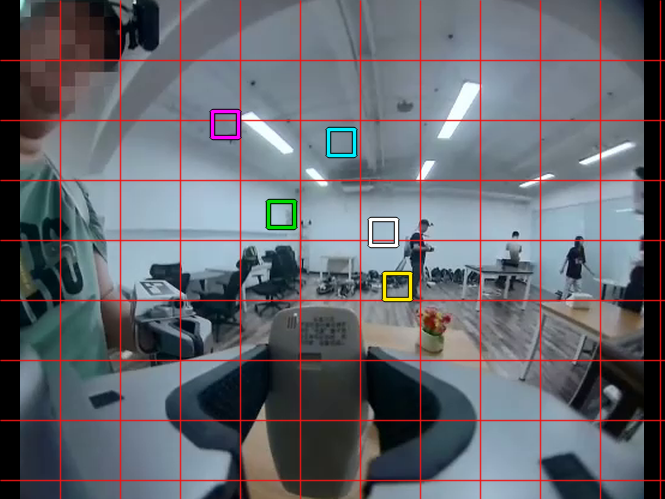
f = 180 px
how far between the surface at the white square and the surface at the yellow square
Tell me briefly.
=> The distance is about 6.1 feet.
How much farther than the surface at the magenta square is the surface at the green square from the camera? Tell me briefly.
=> 10.2 feet farther.
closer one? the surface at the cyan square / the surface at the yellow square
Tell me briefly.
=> The surface at the cyan square is closer.
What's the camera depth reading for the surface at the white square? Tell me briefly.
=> It's about 18.9 feet away.
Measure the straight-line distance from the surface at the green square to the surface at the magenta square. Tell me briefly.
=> 10.8 feet or so.
